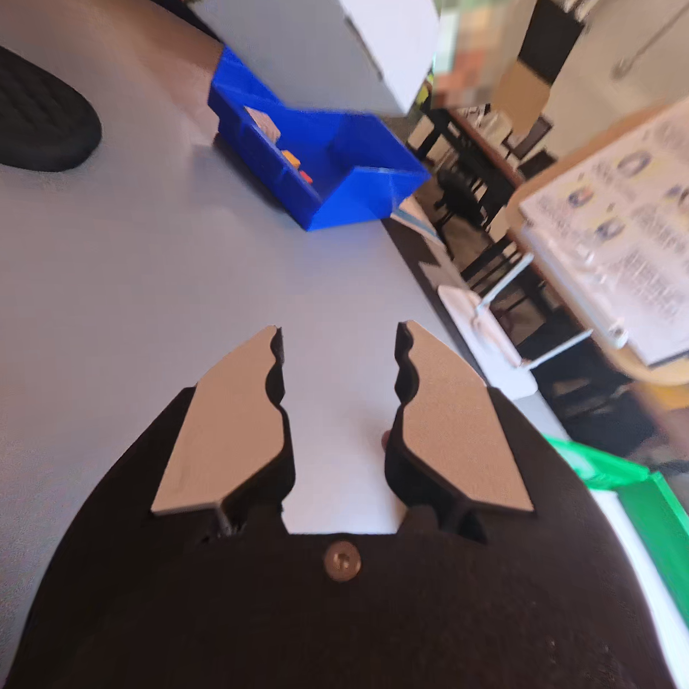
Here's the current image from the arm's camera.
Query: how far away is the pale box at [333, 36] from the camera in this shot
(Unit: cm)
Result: 18.7
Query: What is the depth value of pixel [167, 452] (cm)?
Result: 7.1
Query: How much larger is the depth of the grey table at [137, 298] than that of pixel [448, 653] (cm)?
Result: 17.9
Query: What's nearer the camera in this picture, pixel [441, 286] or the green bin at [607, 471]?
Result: green bin at [607, 471]
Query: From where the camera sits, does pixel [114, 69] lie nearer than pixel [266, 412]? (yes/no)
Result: No
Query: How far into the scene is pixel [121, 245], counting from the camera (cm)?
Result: 23.5
